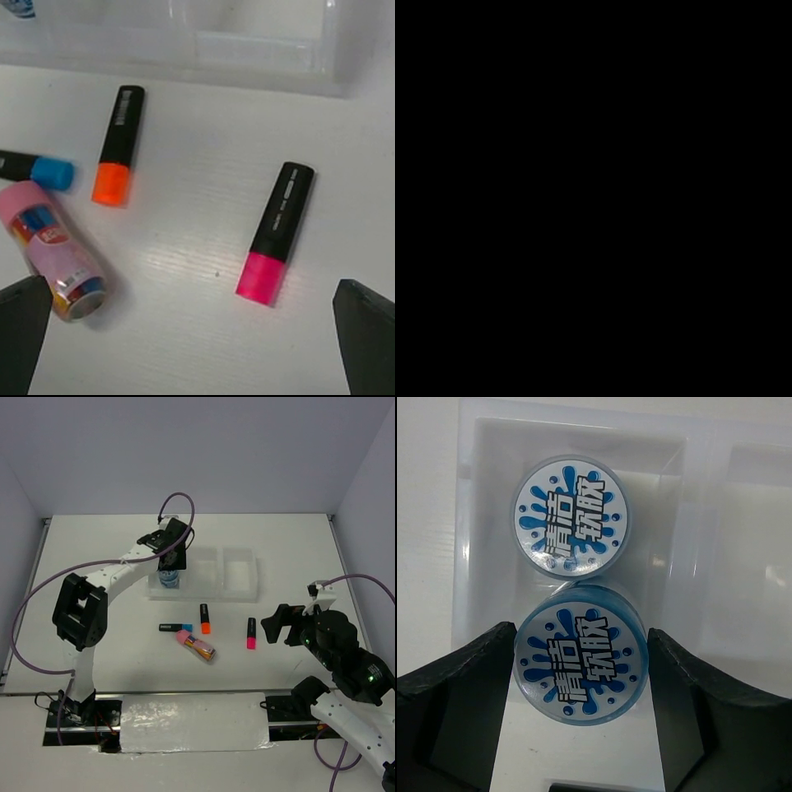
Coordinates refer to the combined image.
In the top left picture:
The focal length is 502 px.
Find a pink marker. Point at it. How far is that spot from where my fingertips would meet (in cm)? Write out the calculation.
Where the fingertips would meet: pixel (189, 290), depth: about 14.9 cm
Pink marker: pixel (275, 232), depth: about 35.5 cm
Ahead = object depth - fingertip depth = 35.5 - 14.9 = 20.6 cm
Right of the fingertips: about 5.3 cm
Down from the fingertips: about -1.4 cm
Straight-line distance = sqrt(ahead^2 + right^2 + down^2) = sqrt(20.6^2 + 5.3^2 + (-1.4)^2) = 21.3 cm
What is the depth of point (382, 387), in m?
0.107
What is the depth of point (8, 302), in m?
0.123
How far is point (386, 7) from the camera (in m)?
0.381
